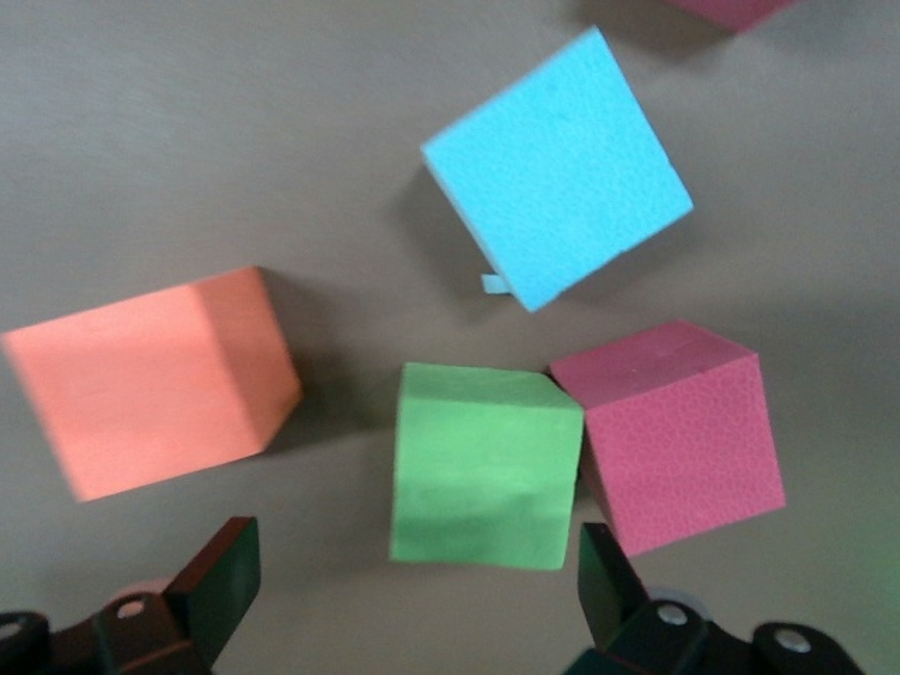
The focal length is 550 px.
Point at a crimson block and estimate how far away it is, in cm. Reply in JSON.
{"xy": [677, 431], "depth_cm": 17.9}
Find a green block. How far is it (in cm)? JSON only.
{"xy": [485, 466], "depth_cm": 17.7}
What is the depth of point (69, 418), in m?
0.169
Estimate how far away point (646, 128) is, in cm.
15.4
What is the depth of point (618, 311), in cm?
23.1
